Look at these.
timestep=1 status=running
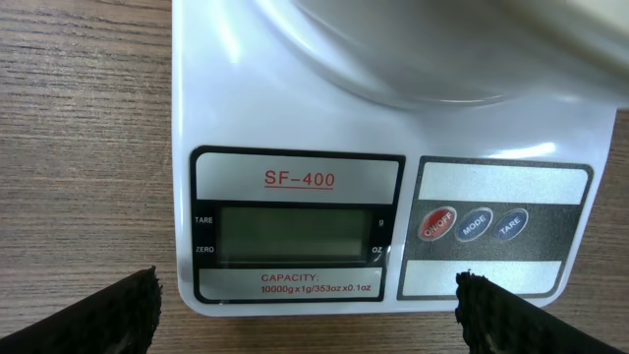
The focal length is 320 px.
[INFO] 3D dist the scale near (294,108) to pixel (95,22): 7.6 cm
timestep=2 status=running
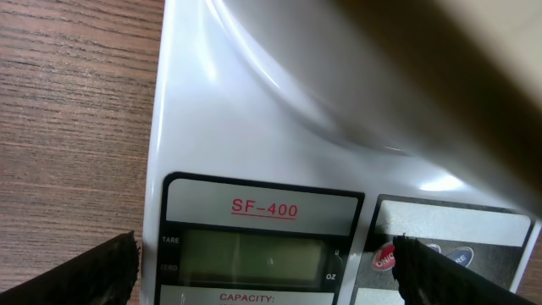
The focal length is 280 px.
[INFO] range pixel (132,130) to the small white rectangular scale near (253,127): 5.1 cm
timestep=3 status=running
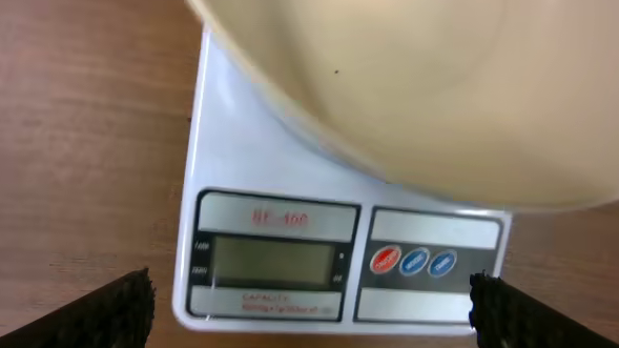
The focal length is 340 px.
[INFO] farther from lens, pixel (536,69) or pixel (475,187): pixel (536,69)
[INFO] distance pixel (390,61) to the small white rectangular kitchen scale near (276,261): 9.3 cm
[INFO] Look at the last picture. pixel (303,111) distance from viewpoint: 6.0 cm
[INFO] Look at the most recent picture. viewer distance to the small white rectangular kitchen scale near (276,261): 14.5 cm
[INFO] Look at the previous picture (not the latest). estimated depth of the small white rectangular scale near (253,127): 8.8 cm
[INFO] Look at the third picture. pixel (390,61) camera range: 13.1 cm
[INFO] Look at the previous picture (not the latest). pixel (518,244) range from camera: 11.0 cm
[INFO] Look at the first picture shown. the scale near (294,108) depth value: 9.7 cm
